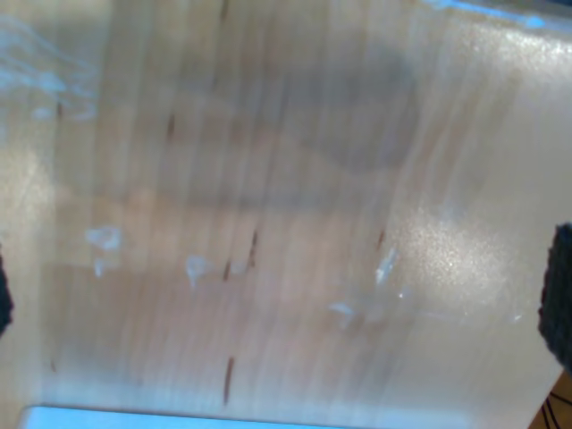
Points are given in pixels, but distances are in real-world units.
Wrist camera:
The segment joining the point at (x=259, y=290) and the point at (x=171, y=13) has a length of 9.6cm.
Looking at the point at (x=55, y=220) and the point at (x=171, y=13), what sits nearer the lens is the point at (x=171, y=13).
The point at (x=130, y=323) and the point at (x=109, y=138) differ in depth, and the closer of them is the point at (x=109, y=138).
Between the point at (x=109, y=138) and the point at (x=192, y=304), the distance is 6.6cm.
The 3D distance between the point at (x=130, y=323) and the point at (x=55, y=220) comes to 4.7cm.
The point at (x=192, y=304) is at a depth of 19.5cm.
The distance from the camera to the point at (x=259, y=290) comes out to 19.5cm.
